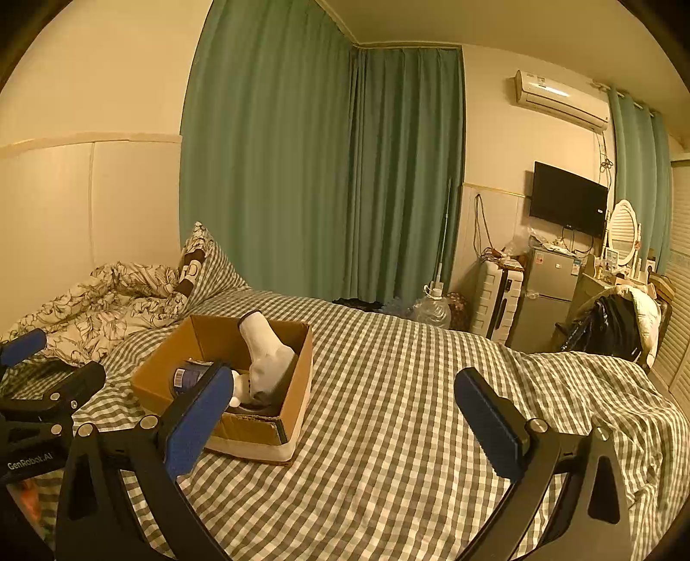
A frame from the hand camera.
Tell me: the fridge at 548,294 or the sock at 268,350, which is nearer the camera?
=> sock
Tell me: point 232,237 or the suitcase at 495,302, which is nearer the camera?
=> point 232,237
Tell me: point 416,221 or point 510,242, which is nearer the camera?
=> point 510,242
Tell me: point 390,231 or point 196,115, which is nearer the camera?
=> point 196,115
